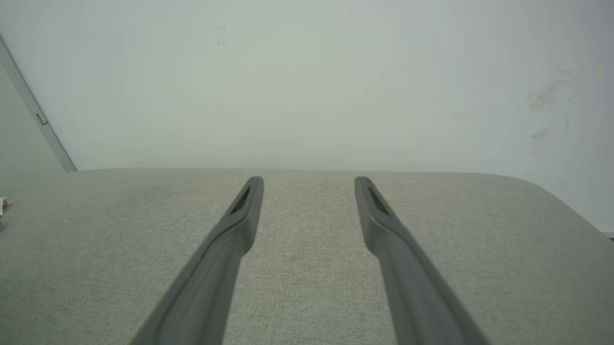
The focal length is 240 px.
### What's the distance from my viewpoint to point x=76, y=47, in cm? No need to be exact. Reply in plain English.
Looking through the camera, point x=76, y=47 is about 58 cm away.

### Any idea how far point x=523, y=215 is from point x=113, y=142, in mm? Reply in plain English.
Measured in 3D, the distance from point x=523, y=215 to point x=113, y=142 is 996 mm.

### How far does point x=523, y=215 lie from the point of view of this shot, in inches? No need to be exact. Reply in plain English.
The depth of point x=523, y=215 is 13 in.

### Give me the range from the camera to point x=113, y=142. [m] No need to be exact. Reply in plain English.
From the lens, point x=113, y=142 is about 0.71 m away.

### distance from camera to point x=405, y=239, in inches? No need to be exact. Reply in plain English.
From the lens, point x=405, y=239 is about 3 in away.

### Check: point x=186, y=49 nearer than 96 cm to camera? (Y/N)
Y

